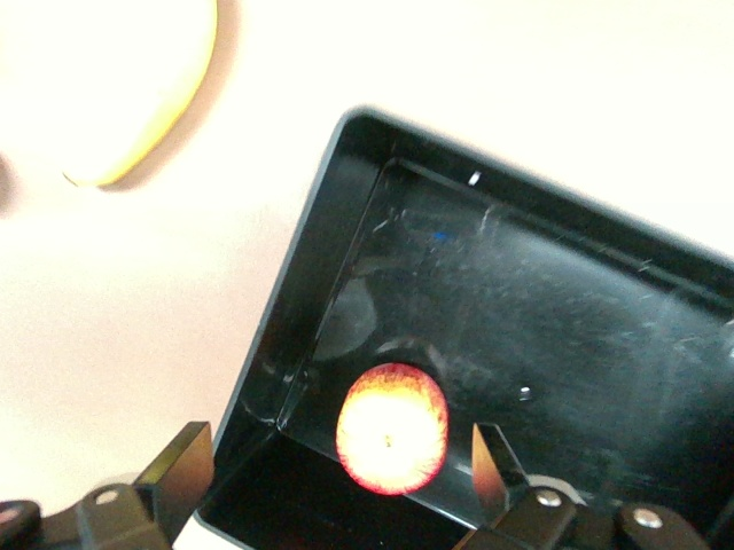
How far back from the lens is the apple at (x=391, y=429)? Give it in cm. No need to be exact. 26cm.
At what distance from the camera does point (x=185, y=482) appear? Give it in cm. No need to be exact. 13cm.
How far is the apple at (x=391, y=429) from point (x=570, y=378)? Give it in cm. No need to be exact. 13cm.
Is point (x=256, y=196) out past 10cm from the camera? Yes.
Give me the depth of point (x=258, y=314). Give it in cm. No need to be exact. 33cm.
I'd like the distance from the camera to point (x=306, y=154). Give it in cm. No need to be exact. 31cm.
